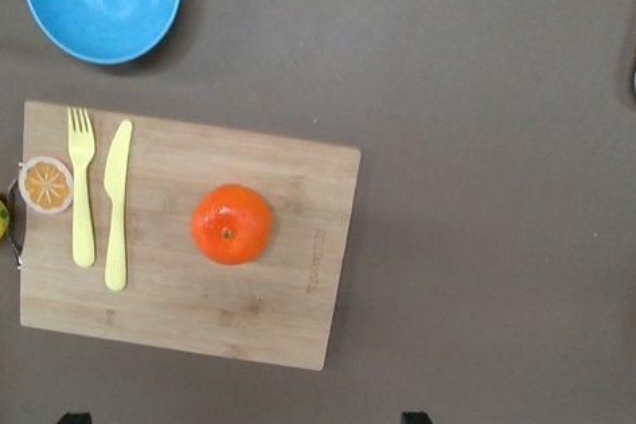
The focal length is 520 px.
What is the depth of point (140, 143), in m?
0.504
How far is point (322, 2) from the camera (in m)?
0.483
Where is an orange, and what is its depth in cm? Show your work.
Position in the image: (230, 221)
Endpoints: (213, 260), (250, 188)
Size in pixels = √((250 - 213)² + (260 - 188)²) = 81 px
Real size ≈ 7.4 cm
Distance from the camera = focal length × real size / size in pixels = 520 × 7.4 / 81 = 47.5 cm
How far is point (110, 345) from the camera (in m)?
0.566
